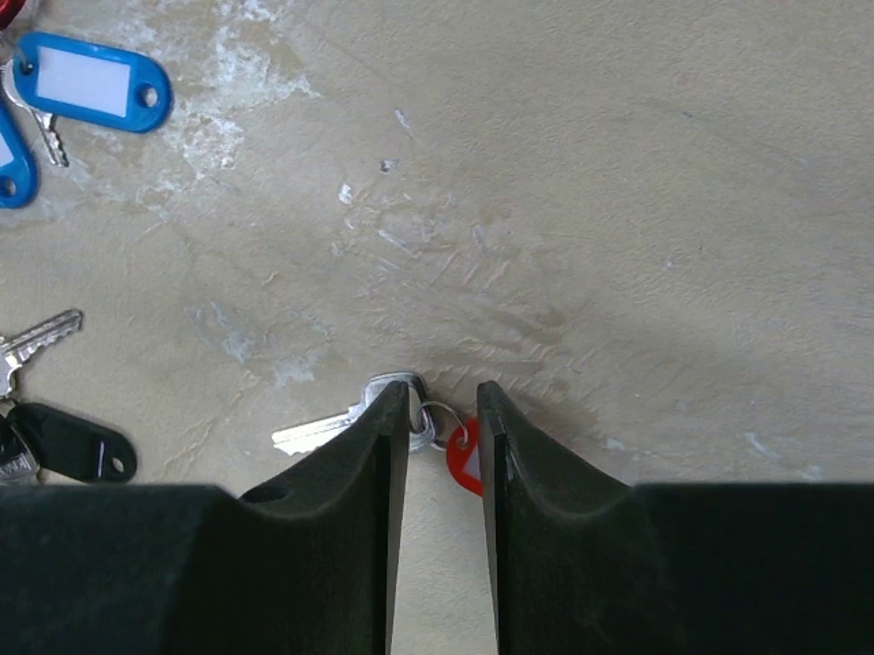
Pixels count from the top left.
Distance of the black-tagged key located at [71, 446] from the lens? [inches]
7.1 inches.
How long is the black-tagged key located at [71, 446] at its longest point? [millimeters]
47 millimeters.
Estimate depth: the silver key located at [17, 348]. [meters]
0.177 meters.
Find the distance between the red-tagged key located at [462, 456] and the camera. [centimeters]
15.5 centimeters.
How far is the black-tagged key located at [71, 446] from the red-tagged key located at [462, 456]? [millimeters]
134 millimeters.
